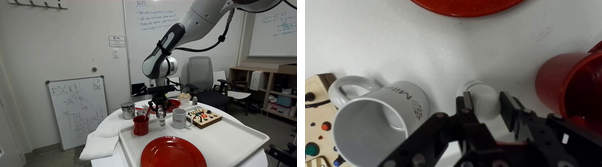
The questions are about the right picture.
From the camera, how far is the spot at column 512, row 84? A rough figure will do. It's 25 centimetres away.
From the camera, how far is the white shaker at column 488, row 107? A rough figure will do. It's 16 centimetres away.
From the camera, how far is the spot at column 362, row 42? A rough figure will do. It's 27 centimetres away.
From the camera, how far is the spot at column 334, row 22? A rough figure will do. It's 27 centimetres away.
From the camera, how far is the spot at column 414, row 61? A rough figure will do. It's 26 centimetres away.
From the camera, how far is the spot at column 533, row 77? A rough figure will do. It's 24 centimetres away.
